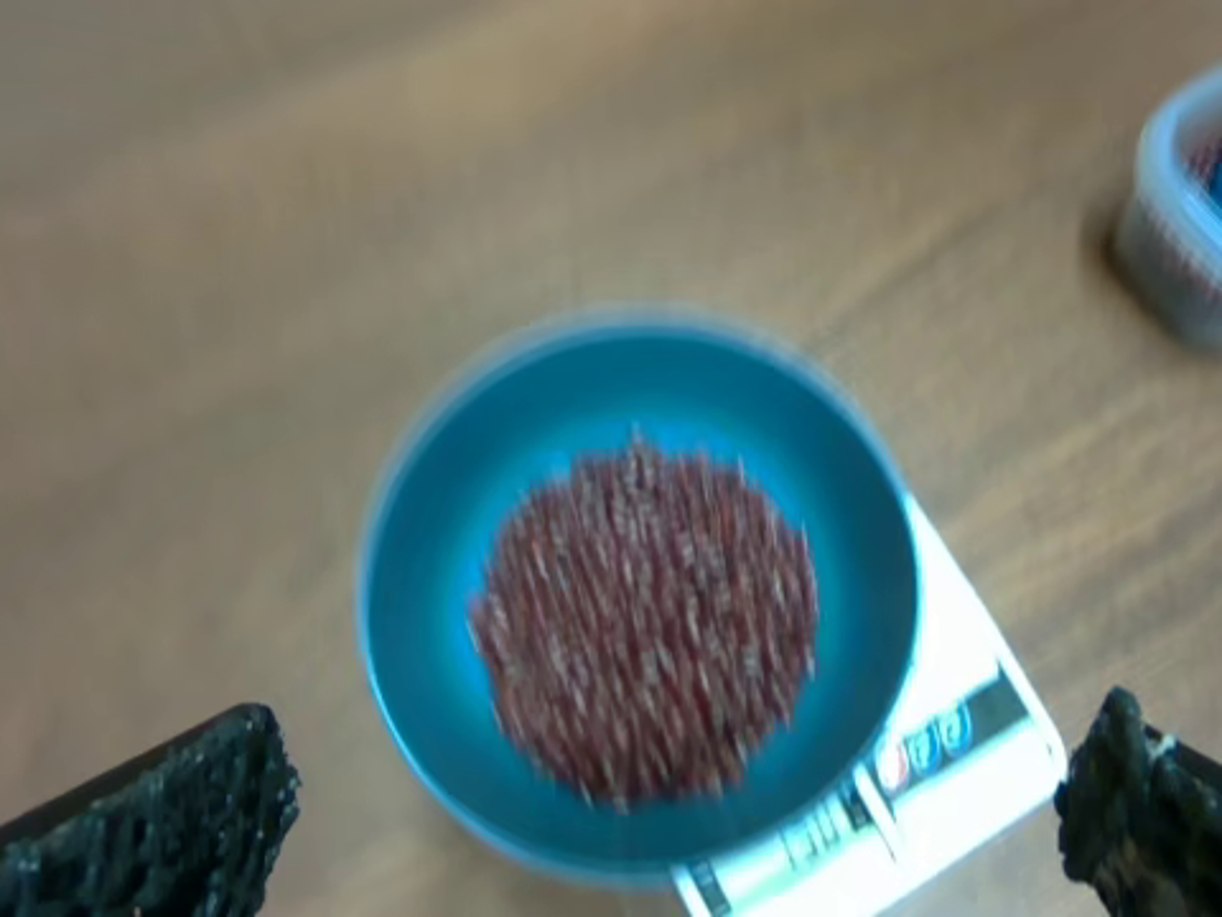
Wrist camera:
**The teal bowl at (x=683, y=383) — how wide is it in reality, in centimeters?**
17.1 cm.

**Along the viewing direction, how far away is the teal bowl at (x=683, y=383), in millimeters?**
301 mm.

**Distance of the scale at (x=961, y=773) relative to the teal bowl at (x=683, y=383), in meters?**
0.179 m.

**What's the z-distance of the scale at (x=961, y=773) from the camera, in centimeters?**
30.9 cm.

